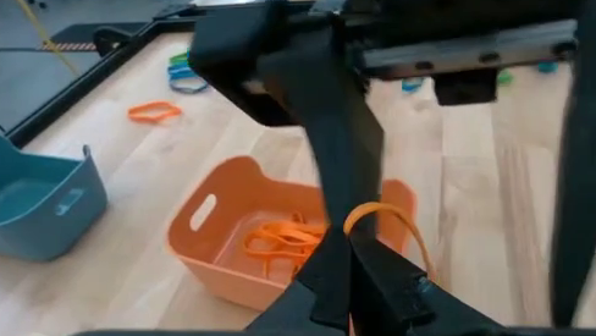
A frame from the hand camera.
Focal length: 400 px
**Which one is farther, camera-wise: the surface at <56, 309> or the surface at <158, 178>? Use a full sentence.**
In terms of distance to the camera, between the surface at <56, 309> and the surface at <158, 178> the larger belongs to the surface at <158, 178>.

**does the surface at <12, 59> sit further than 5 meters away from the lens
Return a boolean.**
False

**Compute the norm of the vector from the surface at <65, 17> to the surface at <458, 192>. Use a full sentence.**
The distance from the surface at <65, 17> to the surface at <458, 192> is 4.504 meters.

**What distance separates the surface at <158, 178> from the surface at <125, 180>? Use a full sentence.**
A straight line from the surface at <158, 178> to the surface at <125, 180> would be 0.037 meters long.

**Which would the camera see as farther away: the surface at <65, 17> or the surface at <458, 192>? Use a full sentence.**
Ranking the surface at <65, 17> and the surface at <458, 192> by depth, the farther comes out as the surface at <65, 17>.

